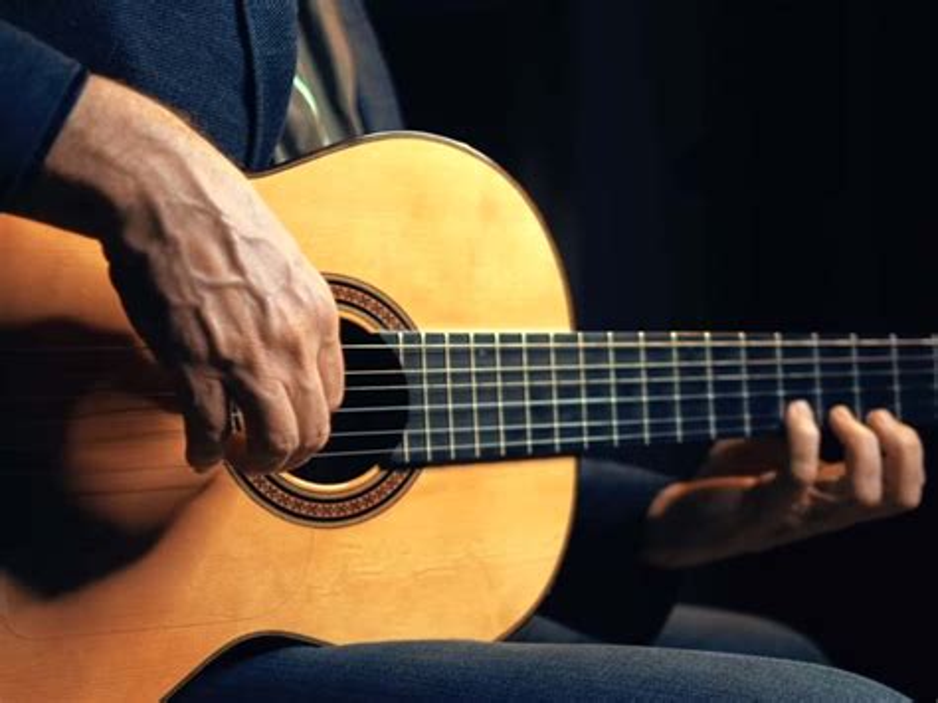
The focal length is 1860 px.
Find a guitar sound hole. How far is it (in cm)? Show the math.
Location: (363, 412)
Edge pixels: (341, 482), (382, 339)
Apparent span = √((382 - 341)² + (482 - 339)²) = 149 px
Physical span ≈ 7.7 cm
Depth = focal length · physical span / apparent span = 1860 · 7.7 / 149 = 96.1 cm
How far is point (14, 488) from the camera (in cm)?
84.7
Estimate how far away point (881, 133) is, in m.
1.427
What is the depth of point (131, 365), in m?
0.875
